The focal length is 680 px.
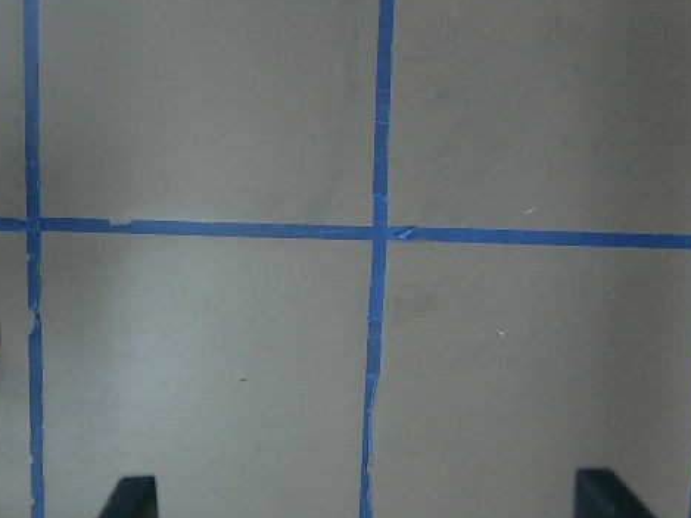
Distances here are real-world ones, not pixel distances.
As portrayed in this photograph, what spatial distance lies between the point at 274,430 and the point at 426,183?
0.206 m

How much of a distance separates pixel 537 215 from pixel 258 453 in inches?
10.18

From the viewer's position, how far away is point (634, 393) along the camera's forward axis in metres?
0.494

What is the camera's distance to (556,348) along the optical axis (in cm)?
48.9

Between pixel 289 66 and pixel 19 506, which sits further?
pixel 19 506

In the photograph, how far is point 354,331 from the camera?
48.4 centimetres

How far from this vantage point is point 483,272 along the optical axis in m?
0.481

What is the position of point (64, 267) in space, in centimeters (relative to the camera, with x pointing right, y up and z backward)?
(-19.9, -0.6, -47.4)

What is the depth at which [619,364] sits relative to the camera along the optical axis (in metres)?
0.491

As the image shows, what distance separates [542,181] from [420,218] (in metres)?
0.087

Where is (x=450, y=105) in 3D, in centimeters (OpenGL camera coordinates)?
(7.1, 10.5, -46.6)

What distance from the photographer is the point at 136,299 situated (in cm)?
47.8

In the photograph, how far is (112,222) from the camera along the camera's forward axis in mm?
471

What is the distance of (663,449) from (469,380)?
5.77 inches

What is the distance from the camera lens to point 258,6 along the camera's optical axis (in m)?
0.456

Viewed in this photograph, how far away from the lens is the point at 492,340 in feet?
1.598

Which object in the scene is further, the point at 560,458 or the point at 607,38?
the point at 560,458

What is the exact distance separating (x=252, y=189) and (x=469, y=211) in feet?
0.493

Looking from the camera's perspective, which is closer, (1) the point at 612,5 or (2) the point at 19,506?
(1) the point at 612,5

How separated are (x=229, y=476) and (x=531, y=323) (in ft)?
0.792

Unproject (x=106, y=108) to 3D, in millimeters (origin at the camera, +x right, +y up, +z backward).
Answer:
(-165, 104, -462)
